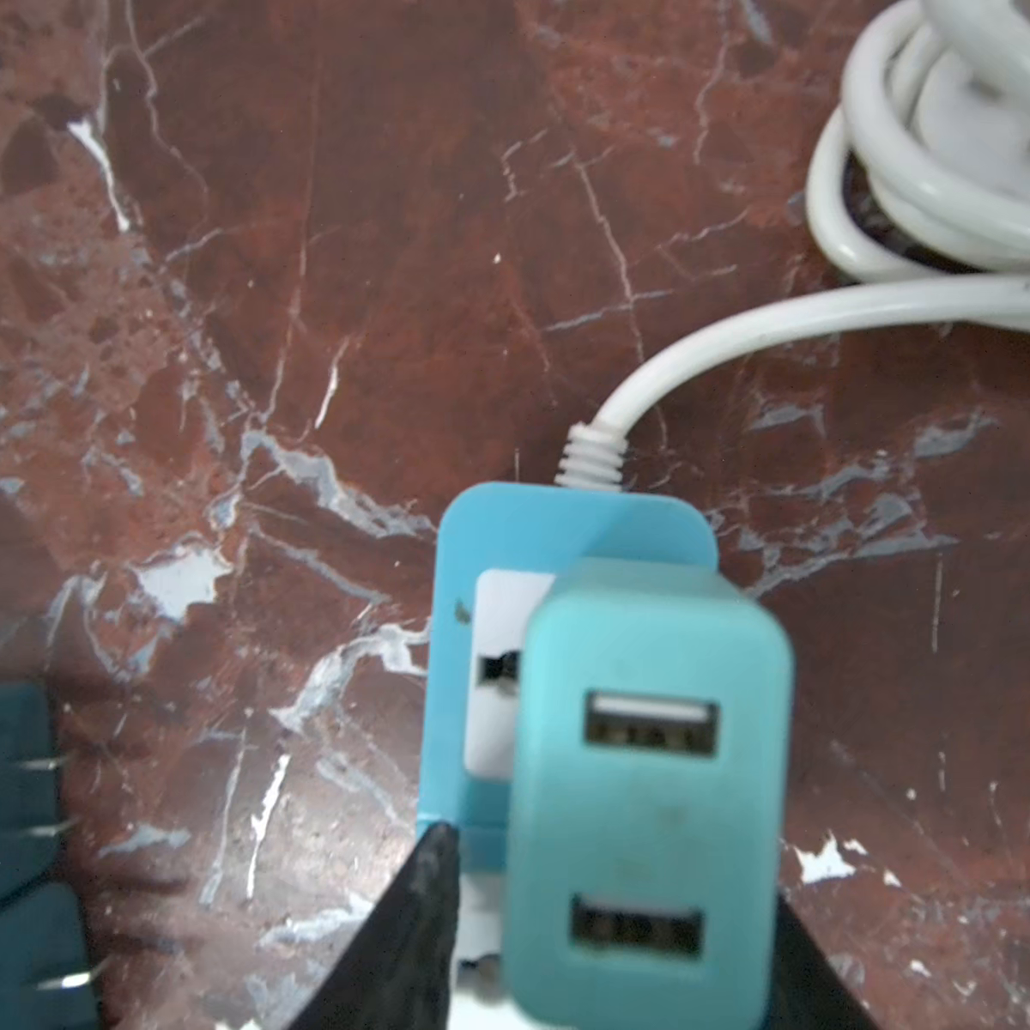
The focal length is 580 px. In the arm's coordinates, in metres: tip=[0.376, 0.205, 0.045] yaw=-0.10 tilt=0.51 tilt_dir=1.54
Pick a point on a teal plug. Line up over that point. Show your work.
Teal plug: at (651, 784)
Going straight down, the gripper lands at: (586, 766)
Offset right in the image ~ 0.008 m
Offset up in the image ~ 0.026 m (measured in the arm's xy plane; from this camera angle, the point appears below the landing spot)
Image right, in the arm's axes = (cos(yaw), sin(yaw)) = (cos(-0.10), sin(-0.10)) = (0.995, -0.100)
Image up, in the arm's axes = (-sin(yaw), cos(yaw)) = (0.100, 0.995)
Move = offset right * image right + offset up * image up = 0.008 * (0.995, -0.100) + 0.026 * (0.100, 0.995) = (0.011, 0.025) m
New position = tip + move = (0.376, 0.205) + (0.011, 0.025) = (0.387, 0.230) m
Length of the move = sqrt(0.011**2 + 0.025**2) = 0.027 m
Lined up to begin with (within 0.02 m)? 0.027 >= 0.02, so no
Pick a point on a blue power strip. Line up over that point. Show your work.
Blue power strip: at (485, 554)
Going straight down, the gripper lands at: (586, 766)
Offset right in the image ~ -0.017 m
Offset up in the image ~ 0.046 m
Image right, in the arm's axes = (cos(yaw), sin(yaw)) = (cos(-0.10), sin(-0.10)) = (0.995, -0.100)
Image up, in the arm's axes = (-sin(yaw), cos(yaw)) = (0.100, 0.995)
Move = offset right * image right + offset up * image up = -0.017 * (0.995, -0.100) + 0.046 * (0.100, 0.995) = (-0.012, 0.047) m
New position = tip + move = (0.376, 0.205) + (-0.012, 0.047) = (0.364, 0.252) m
Length of the move = sqrt((-0.012)**2 + 0.047**2) = 0.049 m
Lined up to begin with (within 0.02 m)? 0.049 >= 0.02, so no
